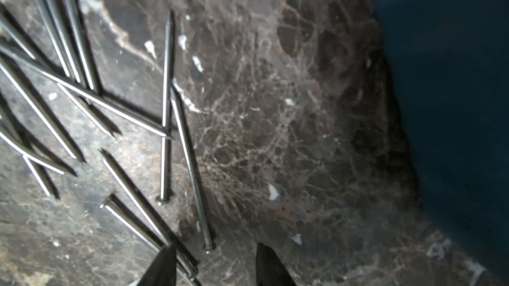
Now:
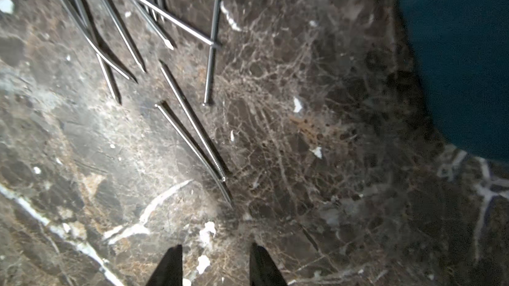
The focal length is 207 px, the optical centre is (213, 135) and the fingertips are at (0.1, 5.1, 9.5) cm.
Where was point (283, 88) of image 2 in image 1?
[256, 175]
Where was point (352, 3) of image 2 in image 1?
[337, 77]
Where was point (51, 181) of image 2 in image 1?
out of view
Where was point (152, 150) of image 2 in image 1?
[105, 246]
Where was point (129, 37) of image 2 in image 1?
[58, 123]
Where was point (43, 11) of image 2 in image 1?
out of view
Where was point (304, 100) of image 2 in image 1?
[281, 187]
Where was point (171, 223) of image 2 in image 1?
out of view
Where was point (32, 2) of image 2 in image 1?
out of view
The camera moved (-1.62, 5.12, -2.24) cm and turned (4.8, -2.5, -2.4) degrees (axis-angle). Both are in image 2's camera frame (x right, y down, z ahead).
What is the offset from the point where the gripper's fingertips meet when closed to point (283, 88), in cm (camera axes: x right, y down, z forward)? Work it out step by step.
In image 1: (256, 175)
Lens distortion: small
Corrected for the turn = (256, 175) rotated by (-4.8, 2.5, 2.4) degrees = (264, 196)
Shift in y = 196 - 88 = 108 px
Pixels from centre = 196 - 135 = 61 px
Depth = (focal length * move down - pixels from centre * move ahead) / shift = (207 * 5.12 - 61 * (-2.24)) / 108 = (1059.84 - (-136.64)) / 108 = 1196.48 / 108 = 11.1 cm
Right of the camera = (x - centre x) * depth / focal length = (283 - 213) * 11.1 / 207 = 3.8 cm
Down from the camera = (y - centre y) * depth / focal length = (88 - 135) * 11.1 / 207 = -2.5 cm
Offset = (right, down, depth) - fingertips = (3.8, -2.5, 11.1) - (0.1, 5.1, 9.5) = (3.7, -7.6, 1.6) cm
If I closed now, would that point be between the fingertips? no
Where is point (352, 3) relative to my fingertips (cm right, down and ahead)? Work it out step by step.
In image 1: (337, 77)
Lens distortion: small
Corrected for the turn = (337, 77) rotated by (-4.8, 2.5, 2.4) degrees = (349, 99)
Shift in y = 99 - 3 = 96 px
Pixels from centre = 99 - 135 = -36 px
Depth = (focal length * move down - pixels from centre * move ahead) / shift = (207 * 5.12 - (-36) * (-2.24)) / 96 = (1059.84 - 80.64) / 96 = 979.2 / 96 = 10.2 cm
Right of the camera: about 6.9 cm
Down from the camera: about -6.1 cm
Offset = (right, down, depth) - fingertips = (6.9, -6.1, 10.2) - (0.1, 5.1, 9.5) = (6.8, -11.2, 0.7) cm
If I closed now, would that point be between the fingertips? no
